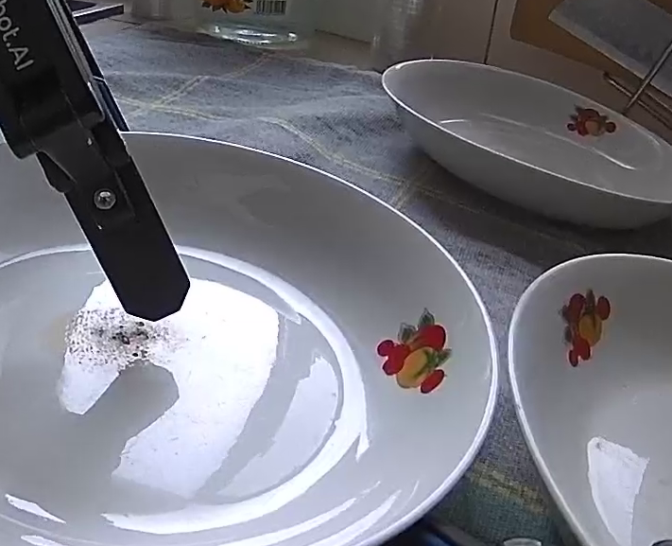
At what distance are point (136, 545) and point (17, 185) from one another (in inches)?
4.76

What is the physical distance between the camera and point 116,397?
0.520 ft

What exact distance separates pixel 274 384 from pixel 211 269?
1.92 inches

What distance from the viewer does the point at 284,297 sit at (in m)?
0.203

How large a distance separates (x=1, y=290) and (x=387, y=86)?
0.795ft

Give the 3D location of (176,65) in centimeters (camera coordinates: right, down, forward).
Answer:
(-9.8, -13.6, 43.7)

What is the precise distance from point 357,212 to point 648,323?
0.375ft

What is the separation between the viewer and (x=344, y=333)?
0.194m

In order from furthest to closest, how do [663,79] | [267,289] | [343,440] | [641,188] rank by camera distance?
[663,79]
[641,188]
[267,289]
[343,440]

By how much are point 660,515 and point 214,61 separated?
388mm

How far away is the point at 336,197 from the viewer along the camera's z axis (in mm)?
214

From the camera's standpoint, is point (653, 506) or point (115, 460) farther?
point (653, 506)

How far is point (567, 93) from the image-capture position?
43.7 centimetres

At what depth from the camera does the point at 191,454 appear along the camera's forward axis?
0.150m

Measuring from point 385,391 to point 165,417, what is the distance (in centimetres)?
5.5

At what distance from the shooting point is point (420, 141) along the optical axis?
0.337 m

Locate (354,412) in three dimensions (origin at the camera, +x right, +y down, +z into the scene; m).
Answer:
(0.005, 0.033, 0.170)

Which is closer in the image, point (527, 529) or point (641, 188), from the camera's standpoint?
point (527, 529)

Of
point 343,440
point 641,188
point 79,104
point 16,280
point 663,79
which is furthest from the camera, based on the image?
point 663,79

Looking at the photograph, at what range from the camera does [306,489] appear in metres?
0.145

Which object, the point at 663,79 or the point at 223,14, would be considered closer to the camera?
the point at 663,79

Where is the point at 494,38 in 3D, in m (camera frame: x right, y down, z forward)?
(0.138, -0.191, 0.551)

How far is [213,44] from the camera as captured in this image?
485mm
